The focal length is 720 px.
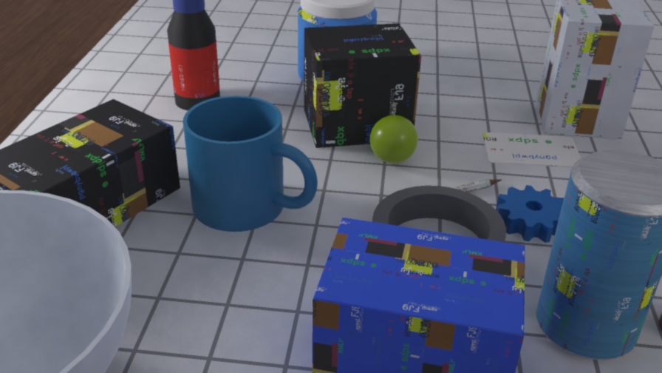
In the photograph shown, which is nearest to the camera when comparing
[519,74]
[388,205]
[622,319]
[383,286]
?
[383,286]

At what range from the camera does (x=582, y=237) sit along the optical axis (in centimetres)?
42.0

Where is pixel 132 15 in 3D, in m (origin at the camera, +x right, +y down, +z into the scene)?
(-0.256, -0.220, 0.930)

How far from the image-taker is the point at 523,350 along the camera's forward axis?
468mm

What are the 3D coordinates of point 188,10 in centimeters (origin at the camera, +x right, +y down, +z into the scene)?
(-13.3, -16.4, 67.3)

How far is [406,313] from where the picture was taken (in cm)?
39.3

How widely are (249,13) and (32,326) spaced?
581 mm

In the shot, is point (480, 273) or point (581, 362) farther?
point (581, 362)

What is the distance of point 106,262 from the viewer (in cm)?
44.8

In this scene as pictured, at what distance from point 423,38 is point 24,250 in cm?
56.6

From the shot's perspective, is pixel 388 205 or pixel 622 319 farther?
pixel 388 205

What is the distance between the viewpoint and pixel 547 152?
2.200ft

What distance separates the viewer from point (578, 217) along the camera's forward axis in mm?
418

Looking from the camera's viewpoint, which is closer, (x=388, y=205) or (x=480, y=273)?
(x=480, y=273)

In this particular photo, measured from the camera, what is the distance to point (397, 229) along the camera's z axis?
0.455 meters

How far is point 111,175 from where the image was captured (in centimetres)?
54.3

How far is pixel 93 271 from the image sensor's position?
0.458 m

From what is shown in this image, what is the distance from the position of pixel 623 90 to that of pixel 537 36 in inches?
10.06

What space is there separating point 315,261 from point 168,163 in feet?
0.496

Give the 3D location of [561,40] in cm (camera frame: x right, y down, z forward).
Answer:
(20.9, -13.2, 65.4)

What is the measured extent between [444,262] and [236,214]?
0.190 m

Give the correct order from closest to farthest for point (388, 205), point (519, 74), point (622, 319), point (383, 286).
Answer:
point (383, 286) < point (622, 319) < point (388, 205) < point (519, 74)
